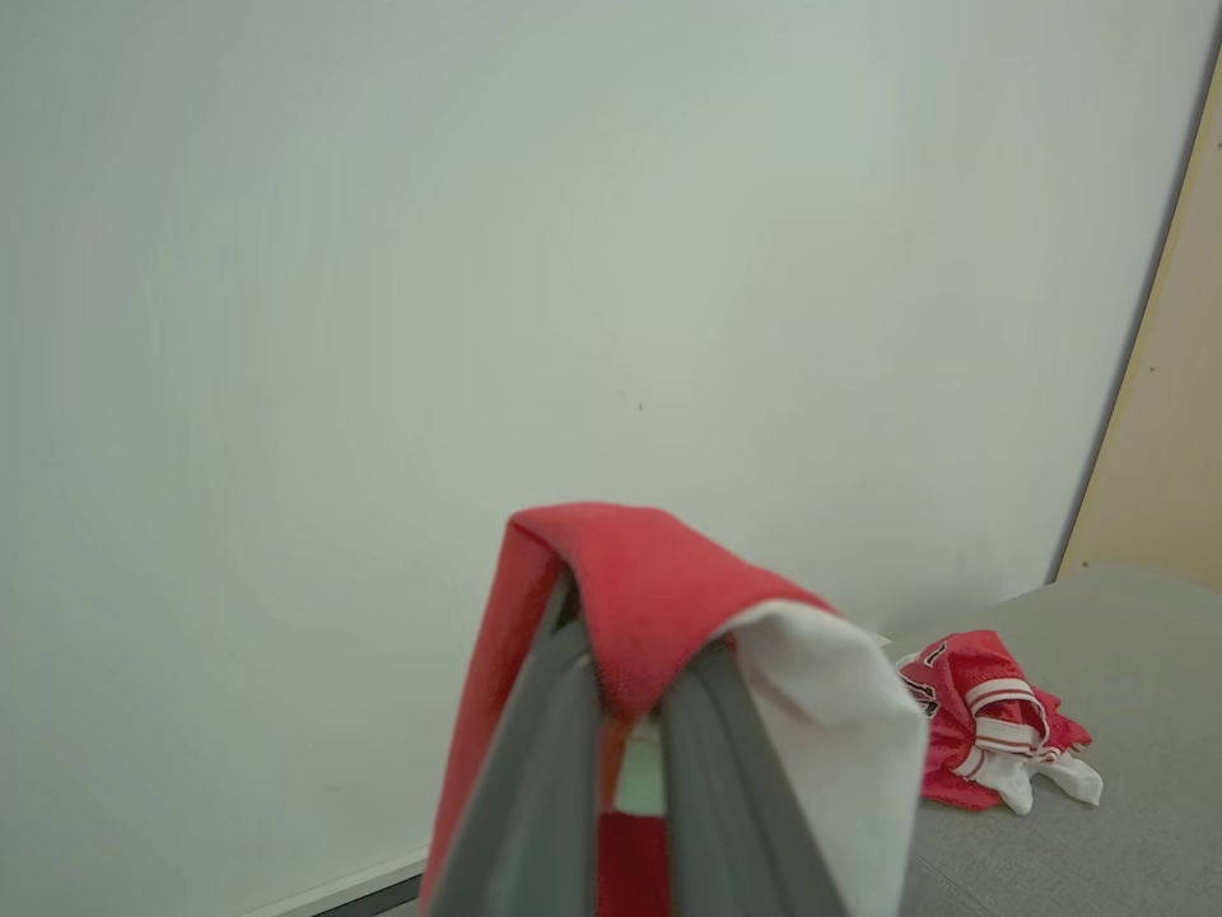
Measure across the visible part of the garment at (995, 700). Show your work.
Actual size ≈ 14.8 cm
Endpoints: (982, 631), (1016, 811)
Size in the image = √((1016 - 982)² + (811 - 631)²) = 183 px
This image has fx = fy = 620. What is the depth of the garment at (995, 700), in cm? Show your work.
Distance = focal length × actual size / size in the image = 620 × 14.8 / 183 = 50.1 cm
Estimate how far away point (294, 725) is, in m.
0.597
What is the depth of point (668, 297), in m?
0.696
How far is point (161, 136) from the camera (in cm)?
41.9
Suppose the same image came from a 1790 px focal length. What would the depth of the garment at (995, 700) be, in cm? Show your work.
Distance = focal length × actual size / size in the image = 1790 × 14.8 / 183 = 144.8 cm
